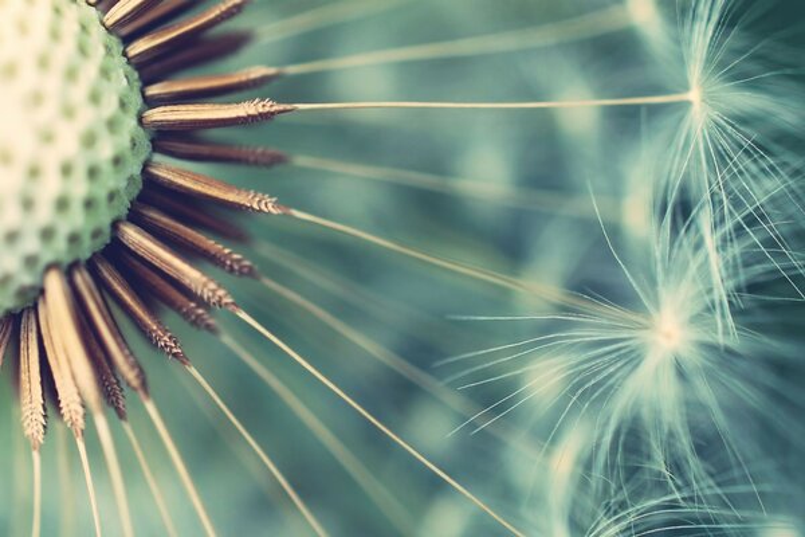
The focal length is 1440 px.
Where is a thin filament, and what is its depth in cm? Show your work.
Position in the image: (497, 105)
Edges: (293, 105), (692, 97)
Size in the image = sqrt((692 - 293)^2 + (105 - 97)^2) = 399 px
Physical size ≈ 1.0 cm
Depth = focal length * physical size / size in the image = 1440 * 1.0 / 399 = 3.6 cm
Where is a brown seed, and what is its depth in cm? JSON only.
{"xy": [212, 114], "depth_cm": 3.5}
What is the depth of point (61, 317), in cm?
3.4
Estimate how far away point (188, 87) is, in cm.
3.6
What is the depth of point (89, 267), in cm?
3.5
